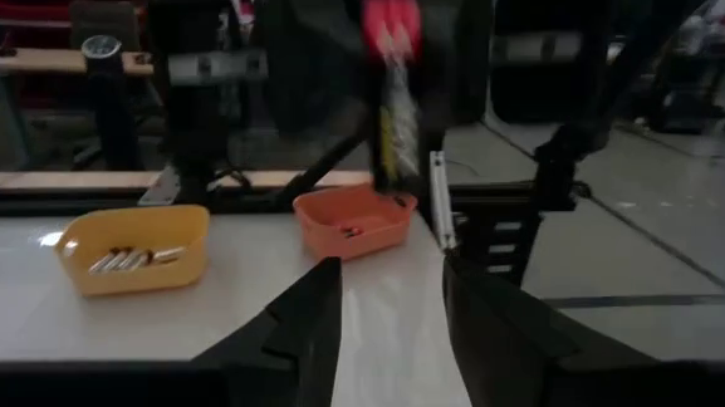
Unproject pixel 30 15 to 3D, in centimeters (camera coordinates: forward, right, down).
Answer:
(298.7, -251.4, -142.4)

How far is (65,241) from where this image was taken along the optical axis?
444 mm

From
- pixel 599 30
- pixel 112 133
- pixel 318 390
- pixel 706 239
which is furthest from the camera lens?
pixel 706 239

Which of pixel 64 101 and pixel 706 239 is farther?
pixel 64 101

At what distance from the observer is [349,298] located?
0.462 m

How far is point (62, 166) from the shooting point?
2832 mm

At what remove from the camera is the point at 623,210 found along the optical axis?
9.058 ft

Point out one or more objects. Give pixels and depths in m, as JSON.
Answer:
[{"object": "yellow tray", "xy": [133, 248], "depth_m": 0.503}, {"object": "orange tray", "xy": [352, 220], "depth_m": 0.609}]

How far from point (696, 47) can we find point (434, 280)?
5.288 metres

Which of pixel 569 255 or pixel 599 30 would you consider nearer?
pixel 599 30

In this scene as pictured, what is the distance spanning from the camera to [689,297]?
6.325 feet

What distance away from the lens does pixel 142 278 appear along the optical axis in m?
0.438

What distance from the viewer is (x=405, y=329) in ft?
1.387

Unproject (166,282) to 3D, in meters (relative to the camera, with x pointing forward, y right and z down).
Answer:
(0.451, -0.221, 0.089)

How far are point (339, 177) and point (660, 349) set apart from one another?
162.8 cm

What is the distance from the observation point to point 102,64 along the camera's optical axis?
1430 mm

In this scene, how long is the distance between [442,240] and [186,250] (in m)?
0.341

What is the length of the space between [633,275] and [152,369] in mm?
2471
